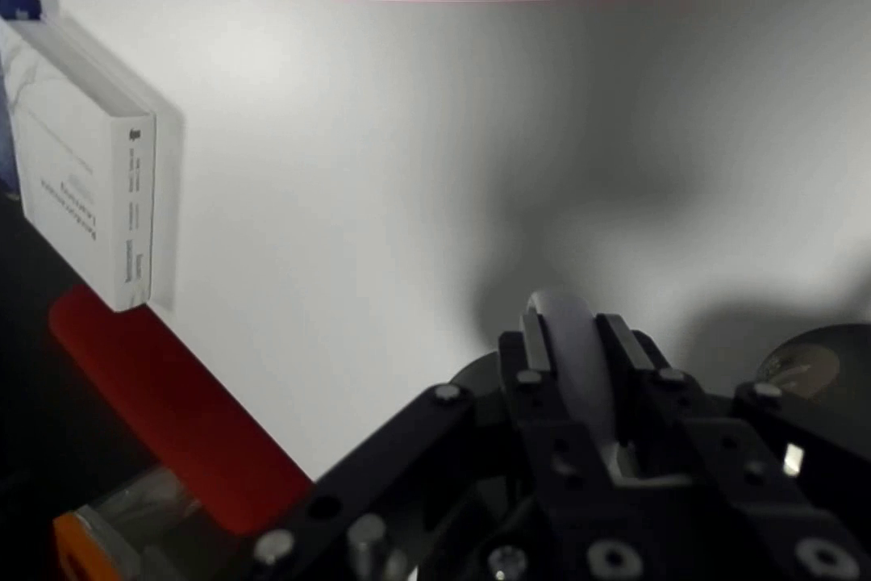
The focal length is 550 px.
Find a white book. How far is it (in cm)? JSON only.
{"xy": [80, 118], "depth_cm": 48.4}
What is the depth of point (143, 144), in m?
0.489
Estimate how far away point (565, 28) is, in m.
0.262
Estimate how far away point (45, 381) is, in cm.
335.1
